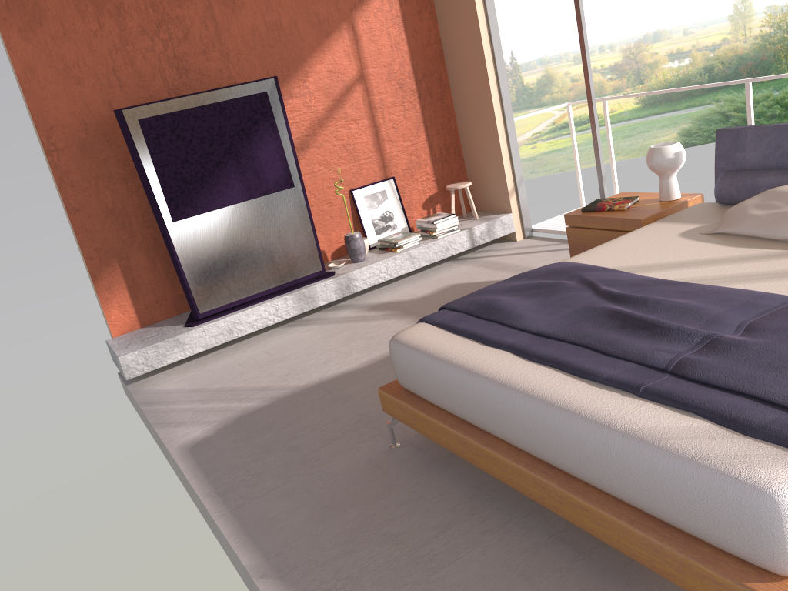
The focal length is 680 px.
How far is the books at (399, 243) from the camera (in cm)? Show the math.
Edges: (376, 244), (420, 240)
True size ≈ 38.2 cm
Size in pixels = sqrt((420 - 376)^2 + (244 - 240)^2) = 44 px
Depth = focal length * true size / size in pixels = 680 * 38.2 / 44 = 590.4 cm
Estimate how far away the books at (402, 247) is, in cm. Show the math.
Edges: (380, 249), (419, 243)
True size ≈ 35.0 cm
Size in pixels = sqrt((419 - 380)^2 + (249 - 243)^2) = 39 px
Depth = focal length * true size / size in pixels = 680 * 35.0 / 39 = 610.3 cm
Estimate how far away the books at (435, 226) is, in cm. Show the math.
Edges: (417, 227), (458, 222)
True size ≈ 37.2 cm
Size in pixels = sqrt((458 - 417)^2 + (227 - 222)^2) = 41 px
Depth = focal length * true size / size in pixels = 680 * 37.2 / 41 = 617.0 cm
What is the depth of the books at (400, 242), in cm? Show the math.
Edges: (380, 244), (420, 240)
True size ≈ 34.9 cm
Size in pixels = sqrt((420 - 380)^2 + (244 - 240)^2) = 40 px
Depth = focal length * true size / size in pixels = 680 * 34.9 / 40 = 593.3 cm
